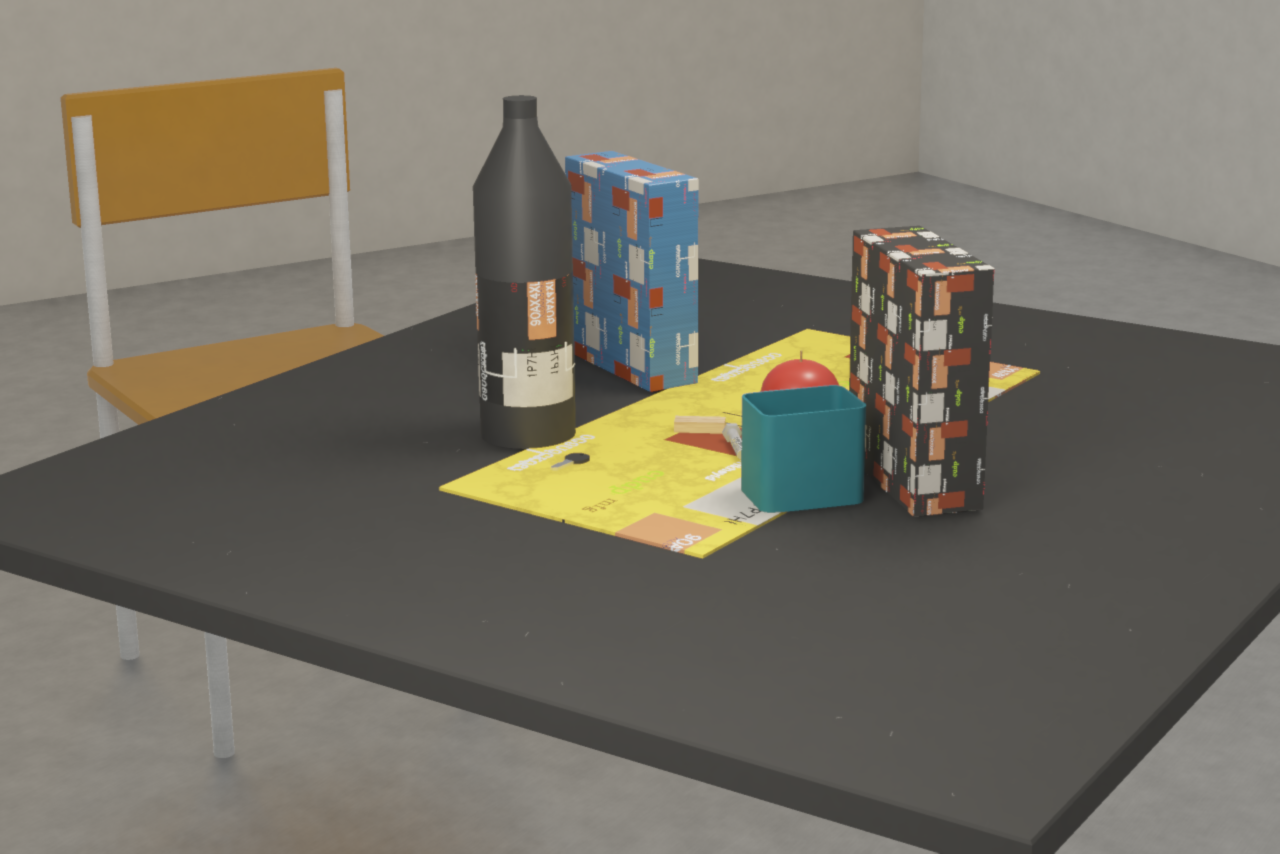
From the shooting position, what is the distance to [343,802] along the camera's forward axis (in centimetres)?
277.5

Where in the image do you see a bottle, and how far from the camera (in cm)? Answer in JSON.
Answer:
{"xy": [524, 287], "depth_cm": 188.0}

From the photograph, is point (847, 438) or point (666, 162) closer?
point (847, 438)

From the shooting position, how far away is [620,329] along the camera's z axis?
2.115m

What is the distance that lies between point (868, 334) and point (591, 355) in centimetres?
43.3

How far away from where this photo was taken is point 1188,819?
2.716 meters

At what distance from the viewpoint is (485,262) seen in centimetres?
188.7

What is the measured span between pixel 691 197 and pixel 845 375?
0.807 feet

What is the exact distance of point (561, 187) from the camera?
6.147ft

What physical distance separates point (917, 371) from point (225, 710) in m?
1.463

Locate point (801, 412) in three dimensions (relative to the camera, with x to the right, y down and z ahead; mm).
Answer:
(138, -12, 1819)

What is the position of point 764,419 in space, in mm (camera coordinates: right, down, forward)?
(102, -6, 1744)

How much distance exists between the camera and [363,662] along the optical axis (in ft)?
5.016

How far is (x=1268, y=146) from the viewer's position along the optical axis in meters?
5.382

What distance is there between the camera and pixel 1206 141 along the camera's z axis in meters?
5.555

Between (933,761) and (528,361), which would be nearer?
(933,761)

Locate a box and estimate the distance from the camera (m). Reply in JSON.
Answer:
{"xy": [635, 269], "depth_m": 2.069}

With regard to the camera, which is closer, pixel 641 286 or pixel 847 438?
pixel 847 438

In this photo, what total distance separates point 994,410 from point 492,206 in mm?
528
